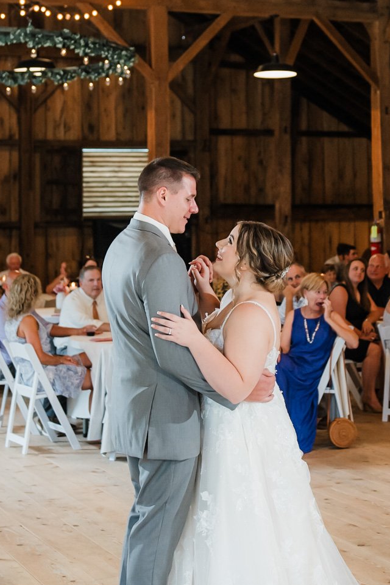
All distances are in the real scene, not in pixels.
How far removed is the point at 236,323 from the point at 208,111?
14.1 meters

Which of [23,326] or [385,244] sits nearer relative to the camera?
[23,326]

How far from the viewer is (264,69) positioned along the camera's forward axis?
12.6 metres

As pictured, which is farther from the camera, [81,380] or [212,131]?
[212,131]

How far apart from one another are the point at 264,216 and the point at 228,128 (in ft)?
5.26

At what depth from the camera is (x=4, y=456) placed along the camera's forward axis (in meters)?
7.36

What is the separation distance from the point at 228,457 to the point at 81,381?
14.5ft

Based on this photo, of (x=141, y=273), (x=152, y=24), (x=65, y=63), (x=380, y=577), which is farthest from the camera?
(x=65, y=63)

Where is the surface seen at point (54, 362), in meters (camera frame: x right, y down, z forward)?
(-0.97, 0.48, 7.62)

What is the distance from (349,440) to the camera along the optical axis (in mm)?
7232

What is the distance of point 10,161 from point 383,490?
37.2 feet

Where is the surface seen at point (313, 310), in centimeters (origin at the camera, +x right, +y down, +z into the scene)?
(77, 11, 702)

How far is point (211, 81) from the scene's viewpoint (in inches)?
675

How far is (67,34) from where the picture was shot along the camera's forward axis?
33.2 ft

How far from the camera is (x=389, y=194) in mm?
12650

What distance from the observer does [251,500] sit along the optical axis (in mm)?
3521

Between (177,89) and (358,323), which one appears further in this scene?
(177,89)

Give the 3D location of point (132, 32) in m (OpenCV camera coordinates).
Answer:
(-0.98, -4.05, 16.60)

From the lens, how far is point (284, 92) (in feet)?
52.7

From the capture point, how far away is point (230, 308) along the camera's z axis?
3.58 metres

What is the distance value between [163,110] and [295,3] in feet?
9.30

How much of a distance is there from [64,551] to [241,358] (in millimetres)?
2074

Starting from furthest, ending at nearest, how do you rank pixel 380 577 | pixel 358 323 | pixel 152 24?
pixel 152 24 → pixel 358 323 → pixel 380 577
